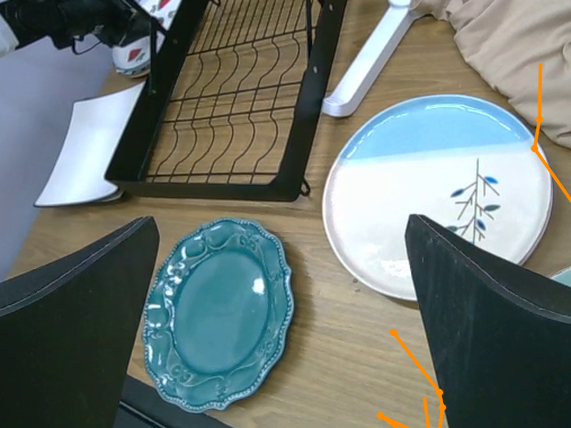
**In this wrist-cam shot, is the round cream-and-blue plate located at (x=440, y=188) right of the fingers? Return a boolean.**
true

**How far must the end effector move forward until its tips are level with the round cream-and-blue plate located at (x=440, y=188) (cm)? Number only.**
16.9

